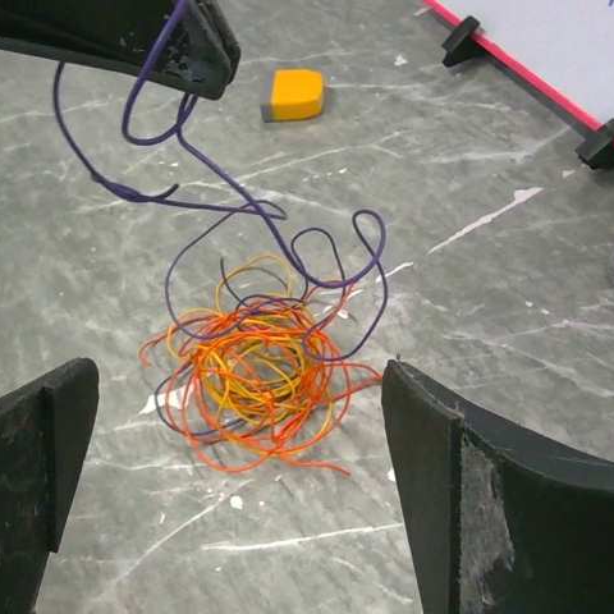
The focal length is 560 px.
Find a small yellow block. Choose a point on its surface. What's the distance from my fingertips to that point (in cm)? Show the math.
Where the fingertips would meet: pixel (237, 374), depth ≈ 14.9 cm
Small yellow block: pixel (292, 102), depth ≈ 46.3 cm
Ahead = object depth − fingertip depth = 46.3 − 14.9 = 31.4 cm
Right of the fingertips ≈ 3.3 cm
Down from the fingertips ≈ -18.7 cm
Straight-line distance = √(ahead² + right² + down²) = √(31.4² + 3.3² + (-18.7)²) = 36.7 cm
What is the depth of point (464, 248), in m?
0.39
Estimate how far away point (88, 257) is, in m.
0.45
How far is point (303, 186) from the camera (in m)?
0.44
